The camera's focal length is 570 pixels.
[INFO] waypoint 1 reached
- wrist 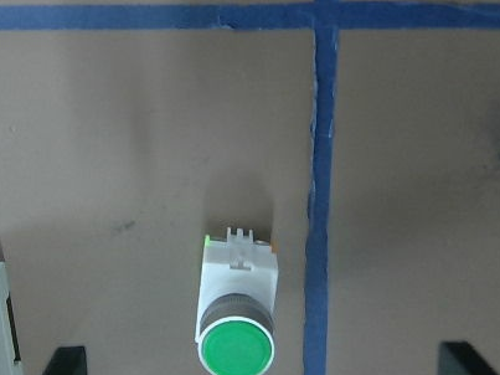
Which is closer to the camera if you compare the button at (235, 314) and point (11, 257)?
the button at (235, 314)
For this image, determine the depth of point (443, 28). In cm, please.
22.9 centimeters
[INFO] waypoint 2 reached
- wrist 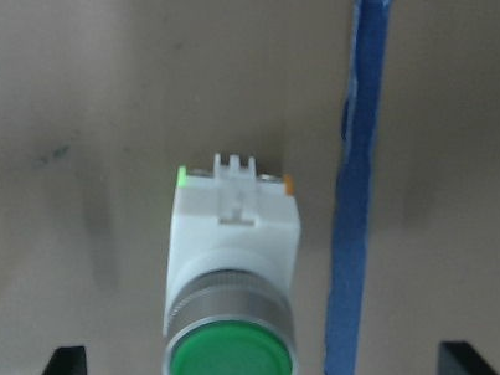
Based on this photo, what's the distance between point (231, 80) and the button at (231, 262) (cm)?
5.1 centimeters
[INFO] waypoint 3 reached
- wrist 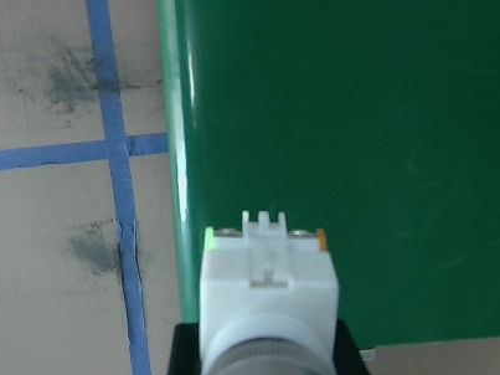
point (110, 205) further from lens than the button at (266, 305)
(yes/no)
yes
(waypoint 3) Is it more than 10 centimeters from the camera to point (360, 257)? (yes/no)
yes
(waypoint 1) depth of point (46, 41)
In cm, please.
22.6 centimeters
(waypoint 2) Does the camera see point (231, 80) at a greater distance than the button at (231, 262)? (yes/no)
yes
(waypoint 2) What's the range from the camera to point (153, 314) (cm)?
18.7 centimeters
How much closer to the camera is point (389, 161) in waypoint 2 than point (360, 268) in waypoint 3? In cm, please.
7.3 centimeters
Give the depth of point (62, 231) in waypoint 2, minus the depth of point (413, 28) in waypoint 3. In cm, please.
-3.7 centimeters
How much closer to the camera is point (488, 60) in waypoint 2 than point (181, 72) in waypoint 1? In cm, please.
8.0 centimeters
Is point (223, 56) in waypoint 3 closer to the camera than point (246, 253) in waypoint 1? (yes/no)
yes
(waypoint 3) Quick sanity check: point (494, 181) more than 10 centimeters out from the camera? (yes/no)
yes
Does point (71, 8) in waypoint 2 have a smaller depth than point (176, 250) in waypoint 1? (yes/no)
yes
